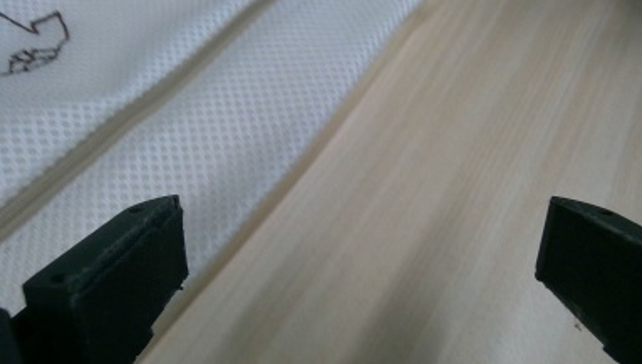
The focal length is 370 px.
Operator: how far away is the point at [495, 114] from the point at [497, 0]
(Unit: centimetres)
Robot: 8.8 centimetres
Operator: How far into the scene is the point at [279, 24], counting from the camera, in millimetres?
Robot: 184 millimetres
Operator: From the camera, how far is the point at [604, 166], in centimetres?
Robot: 15.6 centimetres
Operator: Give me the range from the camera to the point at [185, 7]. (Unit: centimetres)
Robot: 20.1 centimetres
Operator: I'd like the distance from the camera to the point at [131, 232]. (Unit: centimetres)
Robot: 7.2 centimetres
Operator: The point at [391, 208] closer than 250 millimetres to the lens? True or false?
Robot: true
